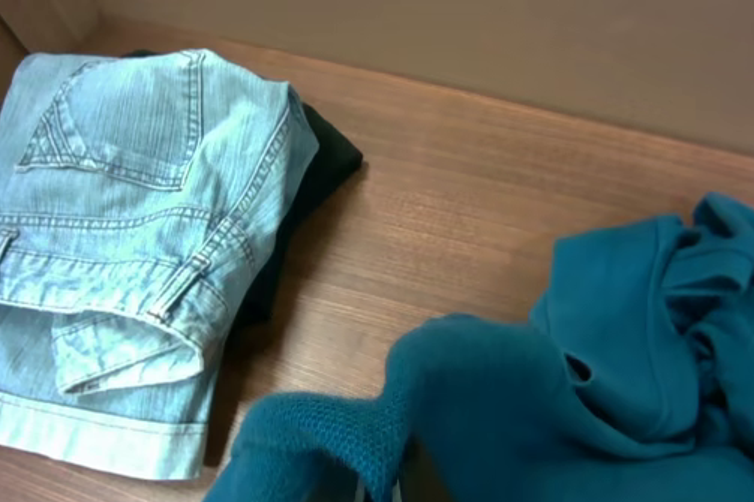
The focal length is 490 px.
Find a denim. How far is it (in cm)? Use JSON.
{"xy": [149, 158], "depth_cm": 35.4}
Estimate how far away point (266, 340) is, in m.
0.377
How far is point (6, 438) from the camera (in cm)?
33.3
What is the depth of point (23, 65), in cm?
38.3
